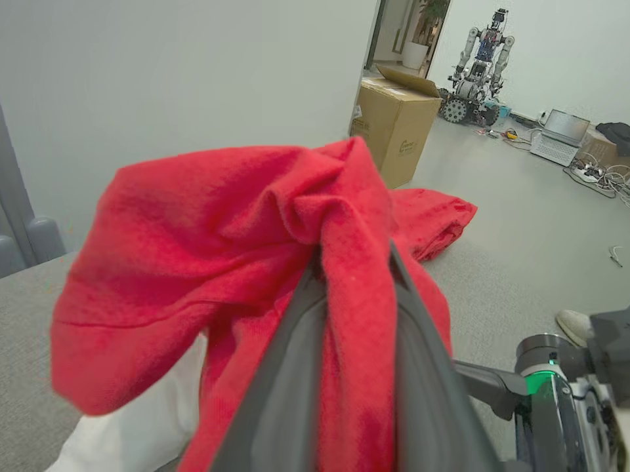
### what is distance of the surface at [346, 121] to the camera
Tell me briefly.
I'd estimate 110.6 cm.

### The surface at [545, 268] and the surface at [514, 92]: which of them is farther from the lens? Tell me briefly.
The surface at [514, 92] lies farther out.

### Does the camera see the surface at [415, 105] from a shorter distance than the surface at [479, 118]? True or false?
True

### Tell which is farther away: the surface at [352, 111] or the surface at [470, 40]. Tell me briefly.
The surface at [470, 40] is deeper.

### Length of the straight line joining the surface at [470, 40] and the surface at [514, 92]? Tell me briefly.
I'd say 61.9 cm.

